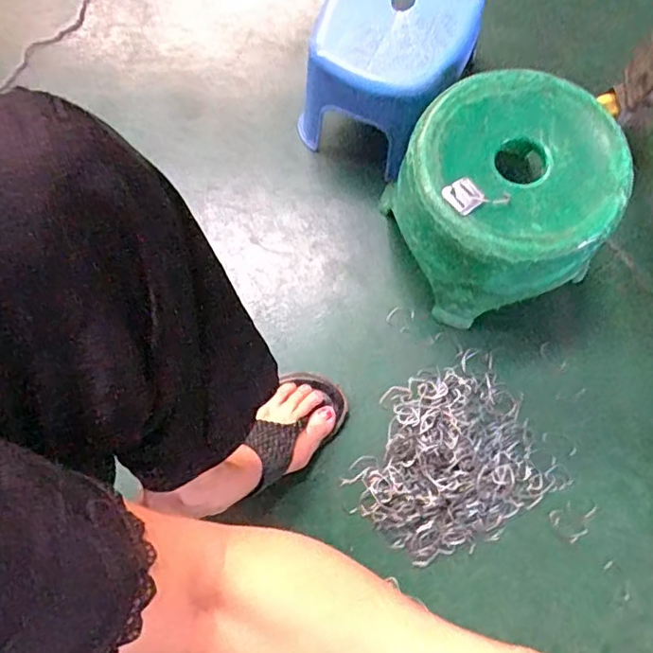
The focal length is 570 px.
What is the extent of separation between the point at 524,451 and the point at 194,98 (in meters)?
0.61

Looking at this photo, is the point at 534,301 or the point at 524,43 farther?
the point at 524,43

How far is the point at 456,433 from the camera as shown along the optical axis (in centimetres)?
61.3

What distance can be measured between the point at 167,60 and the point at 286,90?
0.575ft

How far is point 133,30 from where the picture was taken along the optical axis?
2.582ft

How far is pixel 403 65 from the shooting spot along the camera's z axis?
1.994 ft

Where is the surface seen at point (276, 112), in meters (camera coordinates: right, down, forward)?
(-0.067, -0.291, 0.771)

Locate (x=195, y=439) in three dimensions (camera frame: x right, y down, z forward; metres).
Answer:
(-0.095, 0.082, 0.412)

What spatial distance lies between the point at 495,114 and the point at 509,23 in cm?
38.7

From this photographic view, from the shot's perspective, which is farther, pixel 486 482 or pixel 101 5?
pixel 101 5

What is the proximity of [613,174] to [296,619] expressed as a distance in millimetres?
492

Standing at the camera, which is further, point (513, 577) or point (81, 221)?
point (513, 577)

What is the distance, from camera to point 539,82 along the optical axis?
580 millimetres

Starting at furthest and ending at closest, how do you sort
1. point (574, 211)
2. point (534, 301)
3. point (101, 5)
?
1. point (101, 5)
2. point (534, 301)
3. point (574, 211)

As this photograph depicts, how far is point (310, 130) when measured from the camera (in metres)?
0.72

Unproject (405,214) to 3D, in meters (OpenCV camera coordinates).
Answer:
(0.082, -0.116, 0.589)

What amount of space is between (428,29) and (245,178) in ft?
0.92

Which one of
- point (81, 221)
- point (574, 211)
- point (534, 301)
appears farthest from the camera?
point (534, 301)

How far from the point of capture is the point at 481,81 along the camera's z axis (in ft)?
1.89

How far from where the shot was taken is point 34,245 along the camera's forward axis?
0.24m

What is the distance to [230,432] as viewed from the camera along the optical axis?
17.87 inches

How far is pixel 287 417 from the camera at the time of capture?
0.60 metres

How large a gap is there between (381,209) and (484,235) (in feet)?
0.68
